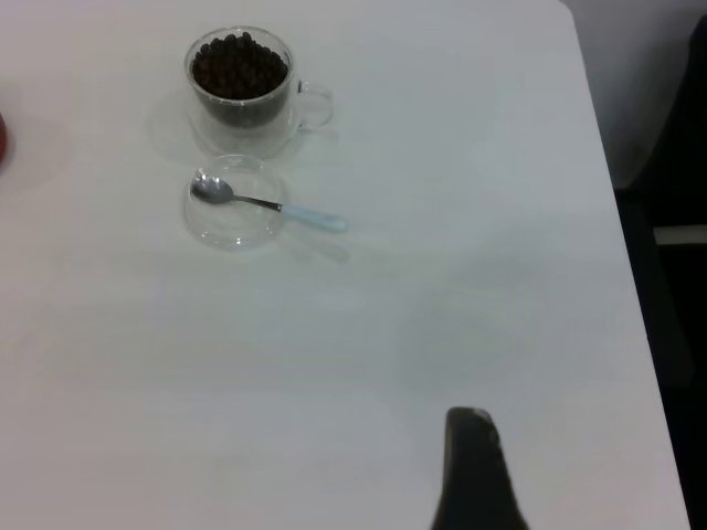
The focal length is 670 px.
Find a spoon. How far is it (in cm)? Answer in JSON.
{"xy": [212, 190], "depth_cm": 56.2}
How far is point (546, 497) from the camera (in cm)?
45.5
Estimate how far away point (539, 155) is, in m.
0.608
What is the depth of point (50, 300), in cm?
50.7
